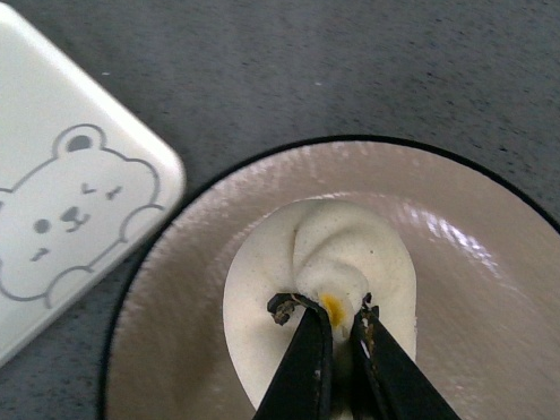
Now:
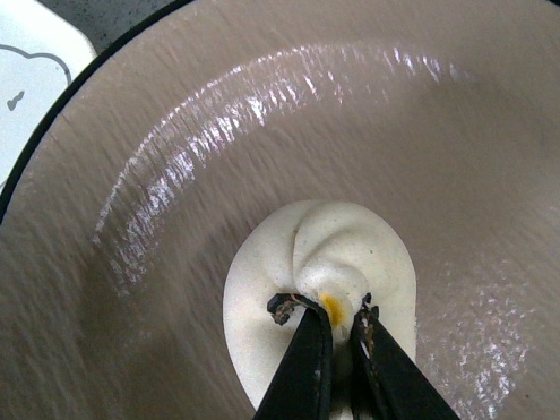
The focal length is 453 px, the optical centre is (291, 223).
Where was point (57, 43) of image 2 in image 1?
[151, 153]
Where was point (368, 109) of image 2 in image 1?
hidden
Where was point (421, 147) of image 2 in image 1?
[419, 272]
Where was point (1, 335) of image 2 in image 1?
[122, 378]
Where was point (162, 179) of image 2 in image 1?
hidden
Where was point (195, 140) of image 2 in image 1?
hidden
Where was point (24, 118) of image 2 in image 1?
[119, 208]
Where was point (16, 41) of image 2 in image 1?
[118, 147]
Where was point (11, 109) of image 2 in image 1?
[109, 199]
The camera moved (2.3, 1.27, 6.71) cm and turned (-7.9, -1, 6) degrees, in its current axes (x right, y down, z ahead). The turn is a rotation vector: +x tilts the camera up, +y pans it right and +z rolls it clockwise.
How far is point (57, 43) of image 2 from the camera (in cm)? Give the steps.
Same point in image 1: (151, 153)
Lens distortion: small
Without the rotation = (151, 153) rotated by (7.9, 1, -6) degrees = (146, 103)
Disparity in x = 146 − 57 = 89 px
Pixels from centre = 146 − 291 = -145 px
Depth = (focal length × move right − pixels from centre × move ahead) ÷ disparity = (453 × 2.3 − (-145) × 6.71) ÷ 89 = (1041.9 − (-972.95)) ÷ 89 = 2014.85 ÷ 89 = 22.6 cm
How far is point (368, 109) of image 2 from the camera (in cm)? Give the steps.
Same point in image 1: hidden, so can't triangulate
Depth by eye ≈ 16.5 cm
